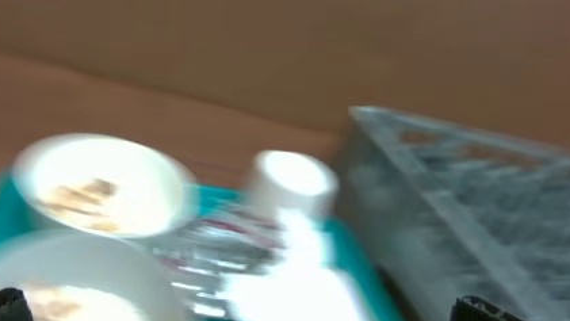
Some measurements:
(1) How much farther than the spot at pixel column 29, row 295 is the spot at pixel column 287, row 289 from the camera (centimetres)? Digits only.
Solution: 5
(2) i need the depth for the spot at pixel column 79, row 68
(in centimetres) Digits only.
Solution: 55
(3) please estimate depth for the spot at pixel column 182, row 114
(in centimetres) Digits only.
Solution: 56
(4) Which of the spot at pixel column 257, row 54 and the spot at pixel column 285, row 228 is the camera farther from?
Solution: spot at pixel column 257, row 54
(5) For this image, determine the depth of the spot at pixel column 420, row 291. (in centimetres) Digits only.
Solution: 36
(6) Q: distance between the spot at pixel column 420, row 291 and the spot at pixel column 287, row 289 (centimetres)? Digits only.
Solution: 13
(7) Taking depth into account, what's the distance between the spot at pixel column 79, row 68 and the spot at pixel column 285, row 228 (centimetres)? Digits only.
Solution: 40
